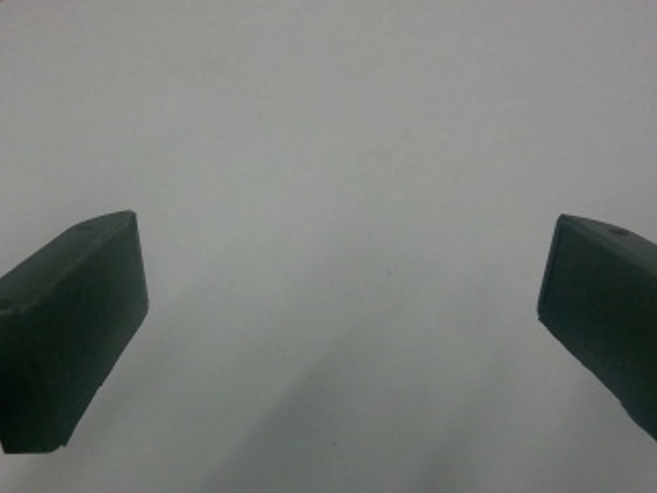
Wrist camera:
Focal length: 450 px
**Question:** I'm wondering how far the point at 292,348 is from the point at 350,93. Report lengths in cm. Digits only.
**Answer:** 13.6

**Question:** how about the point at 350,93, is it farther than 40 centimetres from the camera
Reply YES or NO.
**Answer:** NO

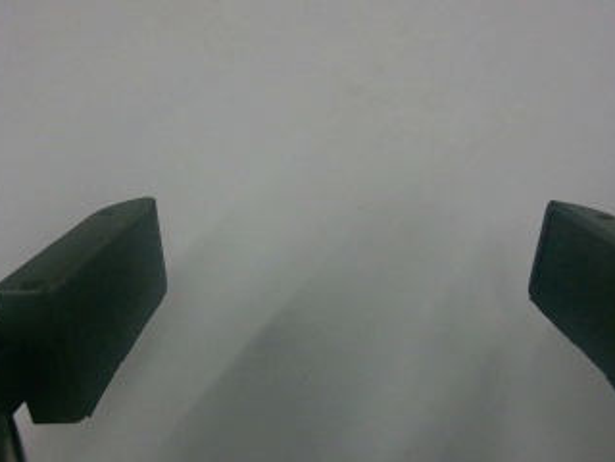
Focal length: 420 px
**Question:** I'm wondering how far the point at 91,72 is from the point at 118,397. Report lengths in cm. Digits only.
**Answer:** 16.2

**Question:** how about the point at 64,108, is it farther than 8 centimetres from the camera
Reply YES or NO.
**Answer:** YES

